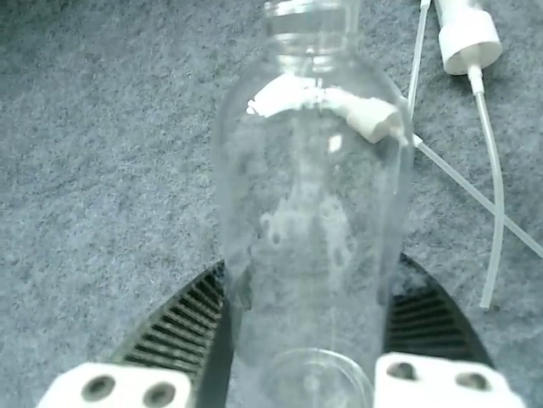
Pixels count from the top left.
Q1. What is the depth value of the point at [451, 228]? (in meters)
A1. 0.163 m

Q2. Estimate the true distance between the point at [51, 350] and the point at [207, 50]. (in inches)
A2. 7.4 in

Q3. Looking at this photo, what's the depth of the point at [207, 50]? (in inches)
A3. 8.9 in

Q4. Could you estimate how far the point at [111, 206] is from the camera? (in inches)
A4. 8.6 in

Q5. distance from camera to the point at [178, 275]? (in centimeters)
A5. 19.5 cm

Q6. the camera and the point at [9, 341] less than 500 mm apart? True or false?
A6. True

